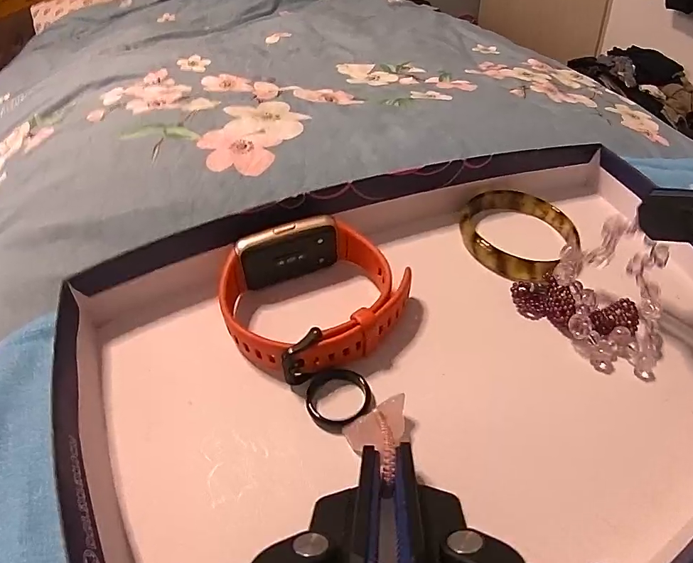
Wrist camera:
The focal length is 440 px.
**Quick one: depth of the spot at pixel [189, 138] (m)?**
0.391 m from the camera.

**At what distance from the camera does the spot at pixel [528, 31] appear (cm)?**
That's 186.2 cm.

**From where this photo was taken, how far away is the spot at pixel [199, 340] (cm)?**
It's about 16.5 cm away.

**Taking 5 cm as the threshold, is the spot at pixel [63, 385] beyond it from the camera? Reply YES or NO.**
YES.

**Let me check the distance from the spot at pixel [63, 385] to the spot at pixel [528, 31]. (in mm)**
2420 mm or so.

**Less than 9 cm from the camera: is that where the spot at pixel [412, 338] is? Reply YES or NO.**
NO.

